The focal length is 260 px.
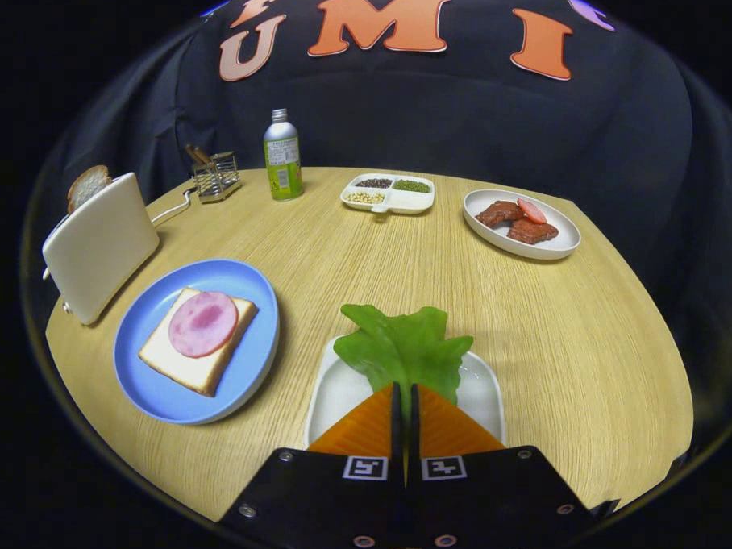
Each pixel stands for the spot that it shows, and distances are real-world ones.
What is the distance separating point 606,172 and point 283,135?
79.3 centimetres

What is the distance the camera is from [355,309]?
205 mm

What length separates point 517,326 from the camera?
8.77 inches

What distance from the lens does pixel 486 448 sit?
0.225 feet

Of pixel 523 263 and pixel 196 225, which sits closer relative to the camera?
pixel 523 263

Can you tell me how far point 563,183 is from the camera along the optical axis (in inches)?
20.76

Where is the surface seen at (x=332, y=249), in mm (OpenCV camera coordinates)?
(-43, -37, 337)

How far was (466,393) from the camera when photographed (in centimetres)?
16.7

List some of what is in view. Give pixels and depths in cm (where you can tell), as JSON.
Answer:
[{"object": "round wooden table", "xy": [384, 285], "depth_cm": 27.8}, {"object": "blue plate", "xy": [239, 366], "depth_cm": 19.4}, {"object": "bread", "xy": [194, 366], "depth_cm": 17.4}, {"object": "leafy greens", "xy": [404, 351], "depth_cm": 16.8}, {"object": "white tray", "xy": [482, 390], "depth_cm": 16.5}, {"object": "toaster", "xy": [100, 245]}]

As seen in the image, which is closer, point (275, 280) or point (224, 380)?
point (224, 380)

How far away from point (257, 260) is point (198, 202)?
373 millimetres

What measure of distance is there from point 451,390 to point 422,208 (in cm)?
32.4

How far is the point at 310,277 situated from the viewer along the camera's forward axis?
292mm

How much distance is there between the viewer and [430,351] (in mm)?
169

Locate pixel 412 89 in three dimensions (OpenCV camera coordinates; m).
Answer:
(0.088, -0.523, 0.485)

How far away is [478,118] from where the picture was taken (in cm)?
49.3

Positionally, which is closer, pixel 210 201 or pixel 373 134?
pixel 210 201

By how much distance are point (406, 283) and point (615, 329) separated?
10.50 inches
